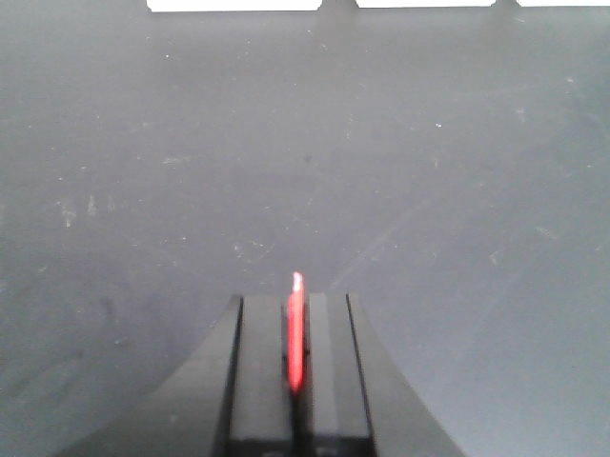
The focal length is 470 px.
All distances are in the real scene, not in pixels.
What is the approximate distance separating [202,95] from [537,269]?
219 mm

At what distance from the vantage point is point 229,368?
0.08 metres

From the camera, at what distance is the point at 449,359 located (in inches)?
8.43

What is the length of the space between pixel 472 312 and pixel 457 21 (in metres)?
0.27

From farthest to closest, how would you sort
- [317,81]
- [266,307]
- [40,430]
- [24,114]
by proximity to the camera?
1. [317,81]
2. [24,114]
3. [40,430]
4. [266,307]

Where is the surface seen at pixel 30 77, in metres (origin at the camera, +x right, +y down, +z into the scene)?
(-0.160, -0.079, 0.289)

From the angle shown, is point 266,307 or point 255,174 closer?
point 266,307

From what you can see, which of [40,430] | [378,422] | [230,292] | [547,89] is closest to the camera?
[378,422]

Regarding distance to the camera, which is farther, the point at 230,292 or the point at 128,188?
the point at 128,188

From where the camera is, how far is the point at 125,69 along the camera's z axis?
0.30m

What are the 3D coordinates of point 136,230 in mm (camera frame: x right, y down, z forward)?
(-78, 12, 234)

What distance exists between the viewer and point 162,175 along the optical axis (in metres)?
0.26

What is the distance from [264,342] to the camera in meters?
0.10

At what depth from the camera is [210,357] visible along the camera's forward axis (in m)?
0.09

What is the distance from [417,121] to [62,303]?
0.764ft

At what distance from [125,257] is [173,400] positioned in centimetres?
16.2

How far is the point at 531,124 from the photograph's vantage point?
12.80 inches

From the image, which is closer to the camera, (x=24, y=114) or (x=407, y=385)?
(x=407, y=385)

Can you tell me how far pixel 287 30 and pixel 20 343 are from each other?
0.27 metres

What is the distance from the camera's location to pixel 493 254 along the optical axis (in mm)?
253

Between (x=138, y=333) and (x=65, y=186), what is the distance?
0.305 feet

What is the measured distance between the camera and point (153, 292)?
0.706 ft

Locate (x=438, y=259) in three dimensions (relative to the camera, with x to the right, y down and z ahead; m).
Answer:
(0.076, 0.027, 0.246)
